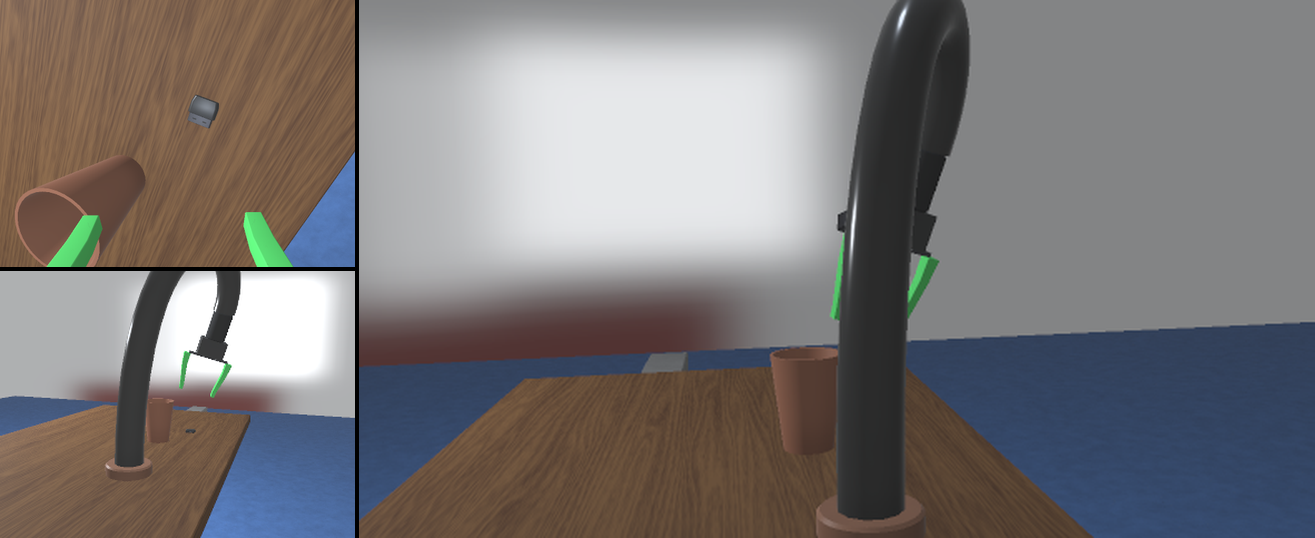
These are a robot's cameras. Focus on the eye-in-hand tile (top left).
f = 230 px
Aiming the end effector at the plug located at (203,111) requires, in the camera image, a move up.
The forward offset of the cup located at (89,194) from the gripper's fingertips along the gripper's pointing direction is five centimetres.
To grasp the cup located at (89,194), the jaws have to slide left.
The forward offset of the plug located at (203,111) from the gripper's fingertips along the gripper's pointing direction is twelve centimetres.
